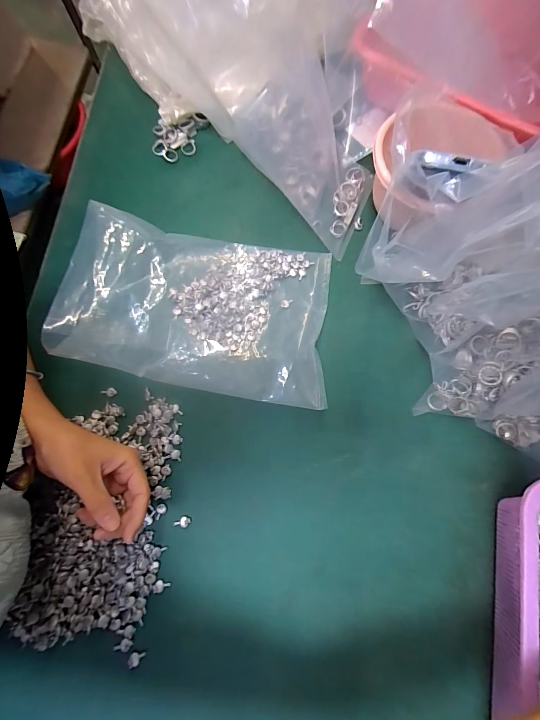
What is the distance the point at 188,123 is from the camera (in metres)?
0.455

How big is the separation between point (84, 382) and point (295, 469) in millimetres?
305

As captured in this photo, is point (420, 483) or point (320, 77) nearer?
point (420, 483)

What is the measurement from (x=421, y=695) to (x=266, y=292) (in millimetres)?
455

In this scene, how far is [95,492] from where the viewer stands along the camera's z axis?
0.258 meters

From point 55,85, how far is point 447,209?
175.2 cm

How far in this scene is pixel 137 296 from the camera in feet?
1.008

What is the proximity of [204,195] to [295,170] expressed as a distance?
140 mm

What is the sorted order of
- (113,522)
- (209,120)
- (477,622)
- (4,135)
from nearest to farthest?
(113,522), (477,622), (209,120), (4,135)

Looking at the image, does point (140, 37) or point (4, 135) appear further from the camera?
point (4, 135)

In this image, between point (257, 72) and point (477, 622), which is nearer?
point (477, 622)

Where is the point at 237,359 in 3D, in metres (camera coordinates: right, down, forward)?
(-0.040, 0.000, 0.370)

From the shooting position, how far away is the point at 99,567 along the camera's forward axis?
306 mm

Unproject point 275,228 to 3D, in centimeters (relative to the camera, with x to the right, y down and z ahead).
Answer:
(0.8, -19.0, 43.6)

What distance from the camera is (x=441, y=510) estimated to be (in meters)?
0.339

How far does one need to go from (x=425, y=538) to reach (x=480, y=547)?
0.058 metres

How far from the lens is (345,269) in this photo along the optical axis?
41.1 cm

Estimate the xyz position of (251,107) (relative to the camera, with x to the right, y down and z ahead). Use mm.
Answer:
(-27, -372, 445)

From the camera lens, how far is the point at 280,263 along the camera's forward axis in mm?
407

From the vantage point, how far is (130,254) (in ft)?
1.036

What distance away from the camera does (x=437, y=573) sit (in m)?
0.324

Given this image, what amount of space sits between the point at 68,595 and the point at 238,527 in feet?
0.577

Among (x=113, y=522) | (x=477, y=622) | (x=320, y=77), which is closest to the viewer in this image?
(x=113, y=522)
